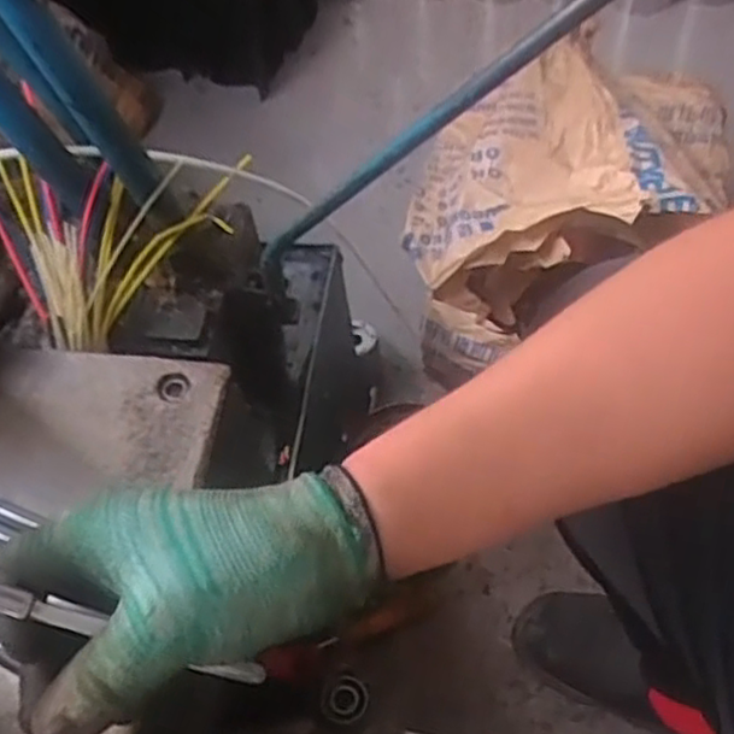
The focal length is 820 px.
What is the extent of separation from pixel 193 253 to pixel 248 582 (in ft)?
1.377

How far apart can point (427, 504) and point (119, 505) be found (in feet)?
0.388

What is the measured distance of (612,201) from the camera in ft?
2.641

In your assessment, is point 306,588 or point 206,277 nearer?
point 306,588

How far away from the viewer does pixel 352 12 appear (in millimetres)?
1548

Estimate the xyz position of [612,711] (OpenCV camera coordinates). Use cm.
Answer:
(24.6, 34.5, 76.5)

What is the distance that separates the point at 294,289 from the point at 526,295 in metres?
0.278

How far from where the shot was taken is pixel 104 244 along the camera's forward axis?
64.6 centimetres

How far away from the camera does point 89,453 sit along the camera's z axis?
474 mm

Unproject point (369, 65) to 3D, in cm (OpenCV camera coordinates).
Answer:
(1.2, -49.4, 147.8)

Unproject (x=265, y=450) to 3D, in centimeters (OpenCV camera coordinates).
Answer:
(-8.0, 7.1, 66.8)

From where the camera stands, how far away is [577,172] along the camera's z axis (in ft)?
2.990

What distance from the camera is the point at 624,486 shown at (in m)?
0.355

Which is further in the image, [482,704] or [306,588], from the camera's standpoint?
[482,704]

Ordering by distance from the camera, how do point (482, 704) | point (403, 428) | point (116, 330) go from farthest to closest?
1. point (482, 704)
2. point (116, 330)
3. point (403, 428)

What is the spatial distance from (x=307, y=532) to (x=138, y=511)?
6.3 cm

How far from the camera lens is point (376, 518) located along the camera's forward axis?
31.6 centimetres

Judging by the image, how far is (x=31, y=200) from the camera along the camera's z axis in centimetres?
63.1

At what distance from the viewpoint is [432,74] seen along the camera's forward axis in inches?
56.79

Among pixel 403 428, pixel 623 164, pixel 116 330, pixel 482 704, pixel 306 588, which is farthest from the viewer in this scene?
pixel 623 164

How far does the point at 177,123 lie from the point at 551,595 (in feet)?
3.195

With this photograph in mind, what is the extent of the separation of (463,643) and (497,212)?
453 mm

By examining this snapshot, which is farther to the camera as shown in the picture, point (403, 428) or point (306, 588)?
point (403, 428)
